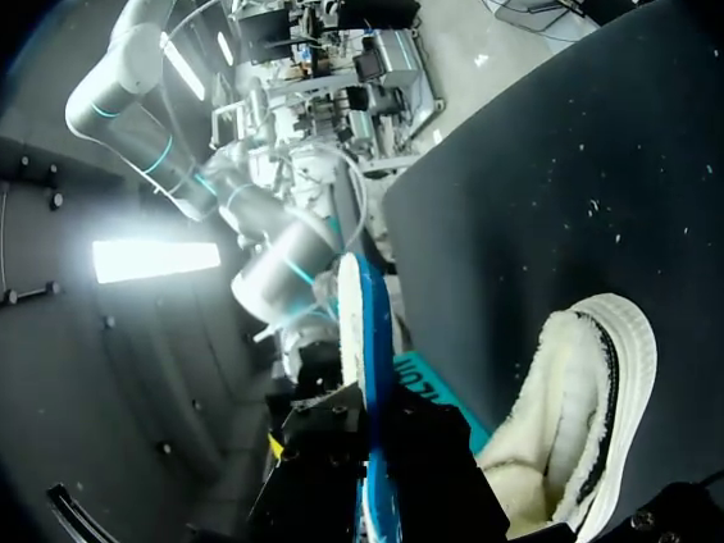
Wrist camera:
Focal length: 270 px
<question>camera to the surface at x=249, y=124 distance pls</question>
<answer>59.0 inches.</answer>
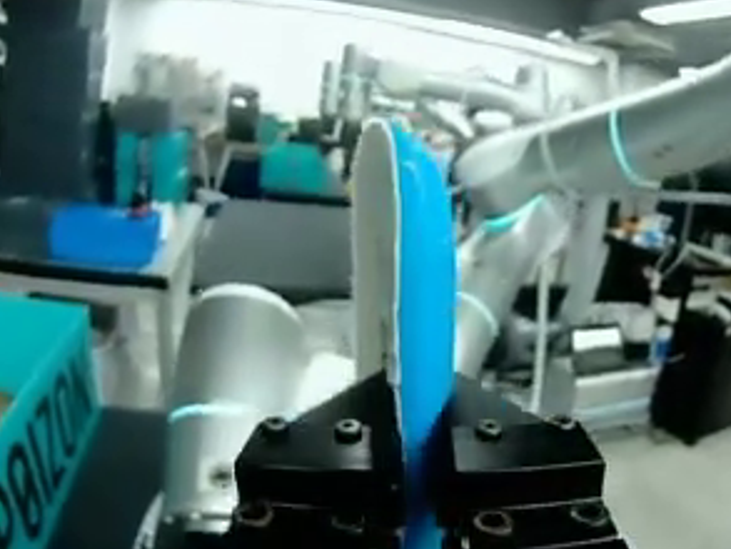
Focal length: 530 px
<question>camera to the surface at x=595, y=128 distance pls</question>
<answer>19.8 inches.</answer>
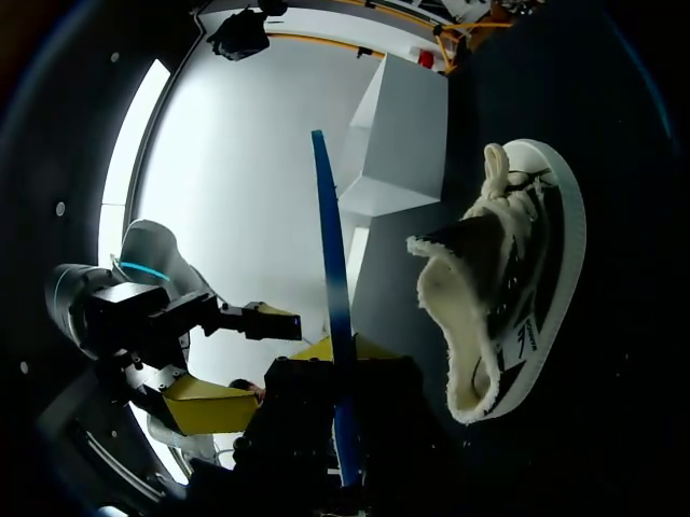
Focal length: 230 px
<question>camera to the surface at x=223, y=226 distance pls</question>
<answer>56.2 inches.</answer>
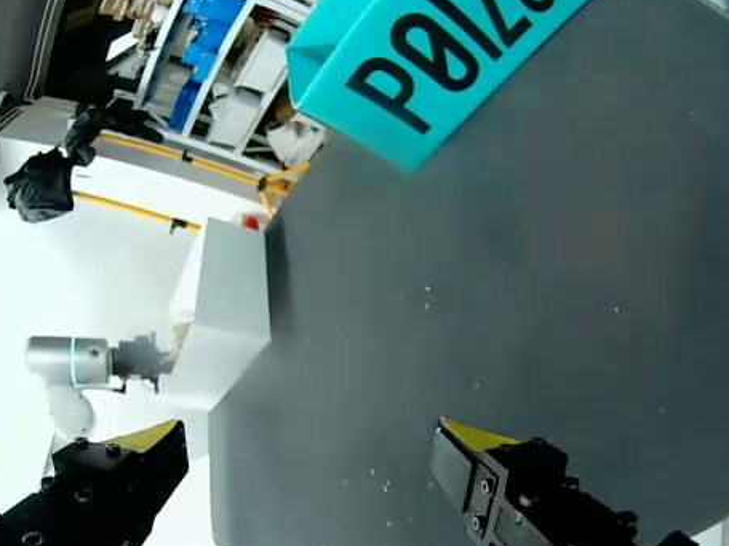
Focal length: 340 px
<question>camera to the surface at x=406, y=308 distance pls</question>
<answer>13.1 inches.</answer>
